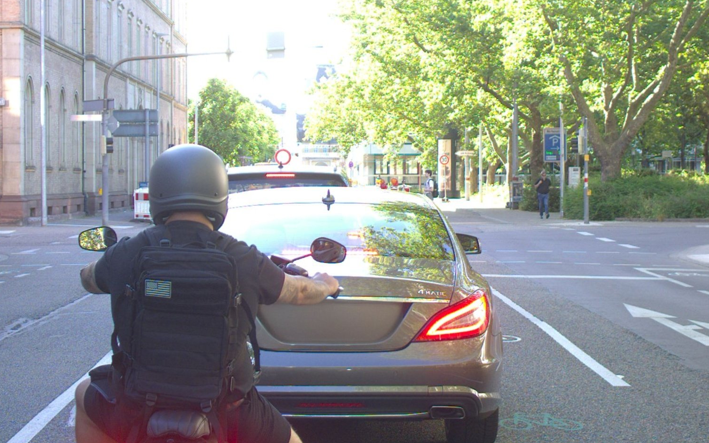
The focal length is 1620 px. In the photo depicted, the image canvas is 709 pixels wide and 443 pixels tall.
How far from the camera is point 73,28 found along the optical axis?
180 ft

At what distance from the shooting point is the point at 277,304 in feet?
16.8

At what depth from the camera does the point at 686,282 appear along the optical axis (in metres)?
24.1

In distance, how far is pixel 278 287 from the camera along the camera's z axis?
16.8 feet

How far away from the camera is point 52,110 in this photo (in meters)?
51.2

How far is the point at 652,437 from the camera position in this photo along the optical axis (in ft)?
31.2

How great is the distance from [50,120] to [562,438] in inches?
1696

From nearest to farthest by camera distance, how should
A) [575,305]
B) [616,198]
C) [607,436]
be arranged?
[607,436] < [575,305] < [616,198]

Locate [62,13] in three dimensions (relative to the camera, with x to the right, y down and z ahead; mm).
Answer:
(-9721, -6865, 53711)

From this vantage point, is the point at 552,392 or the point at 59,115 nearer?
the point at 552,392

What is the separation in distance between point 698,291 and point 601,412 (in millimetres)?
12005

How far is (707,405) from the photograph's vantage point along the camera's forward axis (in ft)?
35.9

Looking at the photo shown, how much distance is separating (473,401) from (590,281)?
53.0 ft

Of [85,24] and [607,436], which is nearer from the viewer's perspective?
[607,436]

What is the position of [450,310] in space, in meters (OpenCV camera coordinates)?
(0.47, 0.44, 7.97)

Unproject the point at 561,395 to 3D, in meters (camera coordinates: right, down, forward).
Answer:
(1.45, 1.21, 11.39)

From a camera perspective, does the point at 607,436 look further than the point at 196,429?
Yes

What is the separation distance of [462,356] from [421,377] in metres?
0.23

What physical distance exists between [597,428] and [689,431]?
55 centimetres

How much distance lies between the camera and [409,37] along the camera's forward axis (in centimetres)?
7539

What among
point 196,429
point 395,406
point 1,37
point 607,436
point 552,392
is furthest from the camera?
point 1,37

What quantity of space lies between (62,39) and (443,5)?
23.1 meters

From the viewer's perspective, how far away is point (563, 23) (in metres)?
55.0
